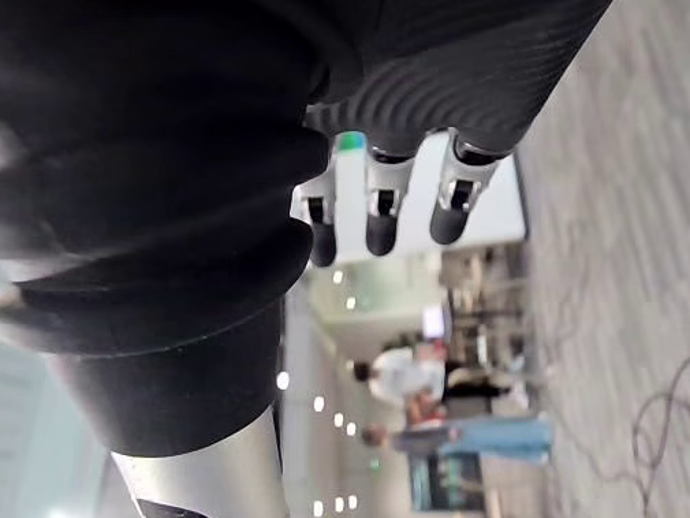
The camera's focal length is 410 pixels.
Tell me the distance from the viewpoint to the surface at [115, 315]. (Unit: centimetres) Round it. around 6 cm
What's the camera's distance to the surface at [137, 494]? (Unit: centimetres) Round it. around 11 cm
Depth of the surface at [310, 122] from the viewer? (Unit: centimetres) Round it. around 9 cm
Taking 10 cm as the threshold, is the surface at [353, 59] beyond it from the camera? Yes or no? no
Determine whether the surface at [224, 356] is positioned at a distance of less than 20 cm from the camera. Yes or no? yes
